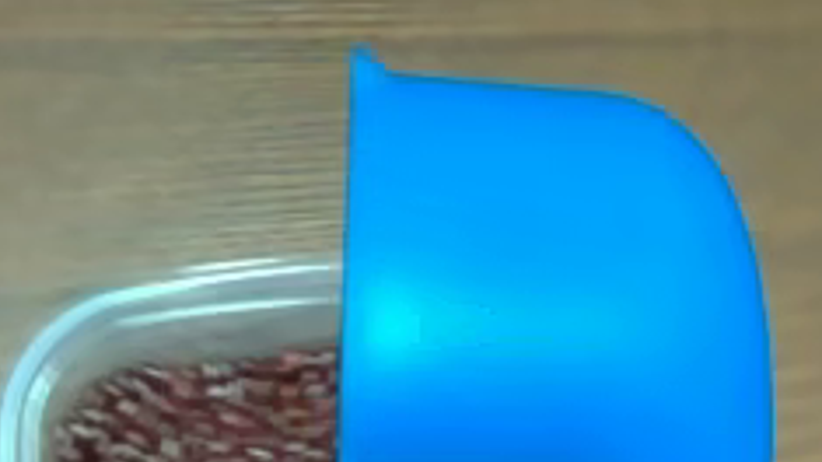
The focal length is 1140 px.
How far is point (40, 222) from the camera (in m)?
0.381
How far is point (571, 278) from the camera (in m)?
0.106
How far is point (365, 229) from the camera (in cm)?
10.5
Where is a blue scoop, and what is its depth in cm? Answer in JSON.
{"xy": [550, 337], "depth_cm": 10.5}
